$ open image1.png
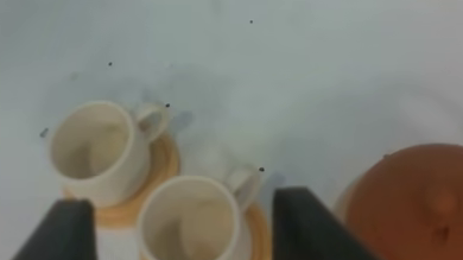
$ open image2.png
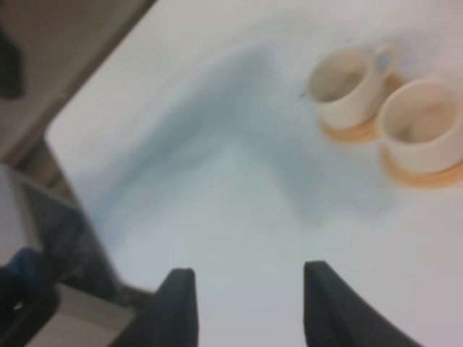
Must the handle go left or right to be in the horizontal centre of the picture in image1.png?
right
